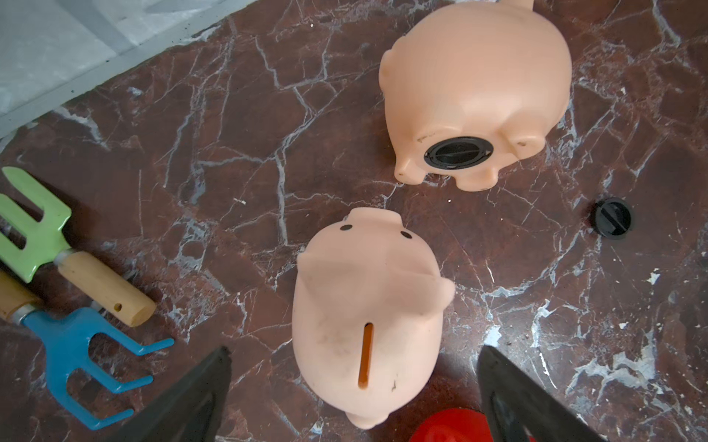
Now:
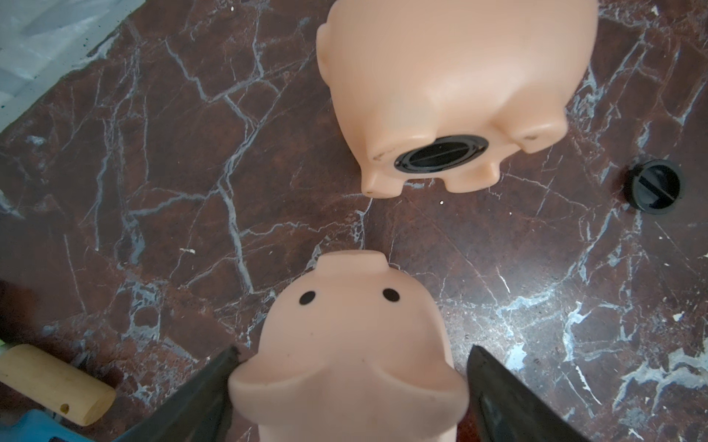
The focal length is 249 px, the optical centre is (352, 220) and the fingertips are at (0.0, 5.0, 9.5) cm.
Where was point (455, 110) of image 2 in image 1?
[475, 116]
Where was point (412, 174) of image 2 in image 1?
[433, 168]
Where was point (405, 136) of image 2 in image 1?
[443, 125]
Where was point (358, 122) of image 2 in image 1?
[407, 116]
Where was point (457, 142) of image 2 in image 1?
[472, 144]
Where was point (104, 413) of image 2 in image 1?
[144, 321]
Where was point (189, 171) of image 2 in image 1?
[254, 138]
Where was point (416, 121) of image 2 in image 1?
[451, 118]
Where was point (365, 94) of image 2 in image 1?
[419, 97]
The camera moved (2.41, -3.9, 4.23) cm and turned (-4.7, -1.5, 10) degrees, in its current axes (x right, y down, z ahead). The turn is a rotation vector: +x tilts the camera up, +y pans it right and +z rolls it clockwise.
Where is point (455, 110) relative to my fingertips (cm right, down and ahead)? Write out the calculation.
Match in image 1: (475, 116)
Lens distortion: small, but non-square pixels can throw off triangulation
Depth ≈ 8.6 cm
Right of the camera ≈ 3.6 cm
Down from the camera ≈ -3.6 cm
From the fingertips = (right, down, depth) - fingertips = (3.6, -3.6, 8.6) - (0.0, 5.0, 9.5) = (3.6, -8.6, -0.9) cm
Between the fingers? no
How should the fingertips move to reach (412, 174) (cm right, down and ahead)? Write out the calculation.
Match in image 1: (433, 168)
Lens distortion: small
With the camera's turn undone = (433, 168) rotated by (4.7, 1.5, -10) degrees = (430, 131)
Shift in y = 131 - 174 = -43 px
Pixels from centre = 131 - 220 = -89 px
Depth = (focal length * move down - pixels from centre * move ahead) / shift = (249 * (-3.9) - (-89) * 4.23) / (-43) = (-971.1 - (-376.47)) / (-43) = -594.63 / (-43) = 13.8 cm
Right of the camera ≈ 3.3 cm
Down from the camera ≈ -2.4 cm
From the fingertips = (right, down, depth) - fingertips = (3.3, -2.4, 13.8) - (0.0, 5.0, 9.5) = (3.3, -7.4, 4.3) cm
Between the fingers? no
